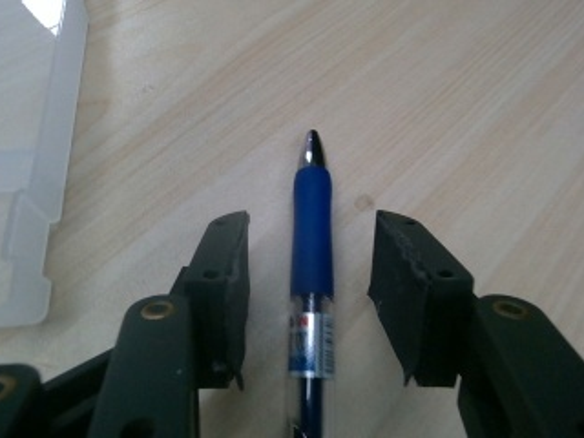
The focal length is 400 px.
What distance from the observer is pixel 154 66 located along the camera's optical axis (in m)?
0.14

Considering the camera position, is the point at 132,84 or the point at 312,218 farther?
the point at 132,84

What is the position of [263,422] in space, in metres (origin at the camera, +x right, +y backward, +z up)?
(-0.007, -0.100, -0.052)

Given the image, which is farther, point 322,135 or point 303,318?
point 322,135

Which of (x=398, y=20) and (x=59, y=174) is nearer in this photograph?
(x=59, y=174)

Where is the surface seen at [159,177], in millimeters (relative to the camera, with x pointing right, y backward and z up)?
(-42, -125, 13)

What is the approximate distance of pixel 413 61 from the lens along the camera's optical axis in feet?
0.52

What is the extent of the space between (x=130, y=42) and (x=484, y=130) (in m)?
0.14

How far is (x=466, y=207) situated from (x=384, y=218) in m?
0.05

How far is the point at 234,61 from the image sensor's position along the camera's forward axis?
0.15 metres

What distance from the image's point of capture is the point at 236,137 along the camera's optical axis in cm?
13.4

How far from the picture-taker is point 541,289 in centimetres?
12.4

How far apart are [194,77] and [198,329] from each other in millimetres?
103

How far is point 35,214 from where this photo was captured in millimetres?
115

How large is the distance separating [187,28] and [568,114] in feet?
0.49

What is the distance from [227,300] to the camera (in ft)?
0.23

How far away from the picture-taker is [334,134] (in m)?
0.14
